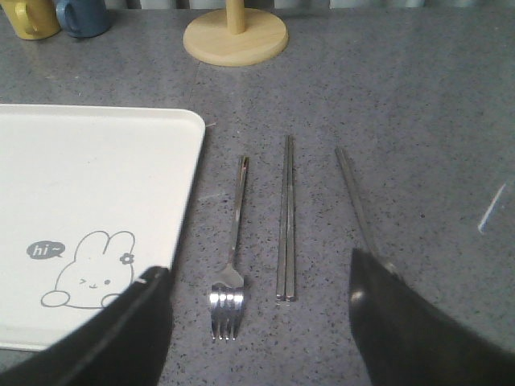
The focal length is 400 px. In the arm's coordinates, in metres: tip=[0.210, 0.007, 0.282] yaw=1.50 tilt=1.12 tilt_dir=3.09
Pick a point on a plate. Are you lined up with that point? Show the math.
Plate: at (97, 178)
Spot straight below the gripper: below the picture
Gap right in the picture ≈ -0.167 m
Gap up in the picture ≈ 0.215 m
Picture right, in the arm's axes = (cos(yaw), sin(yaw)) = (cos(1.50), sin(1.50)) = (0.071, 0.997)
Picture up, in the arm's axes = (-sin(yaw), cos(yaw)) = (-0.997, 0.071)
Move = gap right * picture right + gap up * picture up = -0.167 * (0.071, 0.997) + 0.215 * (-0.997, 0.071) = (-0.226, -0.151) m
Target = tip + move = (0.210, 0.007) + (-0.226, -0.151) = (-0.016, -0.144) m
Length of the move = sqrt((-0.226)^2 + (-0.151)^2) = 0.272 m
Lined up (within 0.02 m)? 0.272 >= 0.02, so no
